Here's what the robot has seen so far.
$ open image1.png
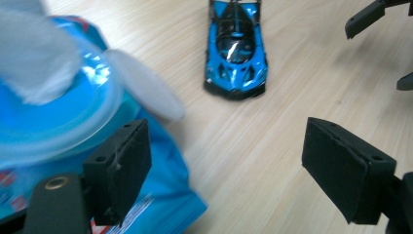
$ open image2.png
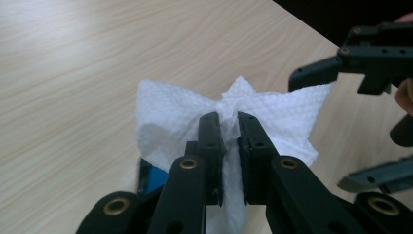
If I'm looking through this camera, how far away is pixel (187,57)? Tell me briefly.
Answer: 10.2 inches or so.
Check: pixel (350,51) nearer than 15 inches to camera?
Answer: yes
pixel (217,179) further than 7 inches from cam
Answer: no
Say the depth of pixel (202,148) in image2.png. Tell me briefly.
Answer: About 2.7 inches from the camera.
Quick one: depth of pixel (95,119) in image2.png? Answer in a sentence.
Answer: The depth is 7.3 inches.
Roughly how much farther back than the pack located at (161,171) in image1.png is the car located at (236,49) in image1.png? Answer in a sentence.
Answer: The car located at (236,49) in image1.png sits 3.6 inches further back.
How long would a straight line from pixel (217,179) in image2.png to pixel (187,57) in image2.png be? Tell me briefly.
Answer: Just about 8.4 inches.
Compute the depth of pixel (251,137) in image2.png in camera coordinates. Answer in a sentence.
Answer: That's 2.9 inches.
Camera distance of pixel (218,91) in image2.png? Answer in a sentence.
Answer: Pixel (218,91) in image2.png sits about 9.5 inches away.
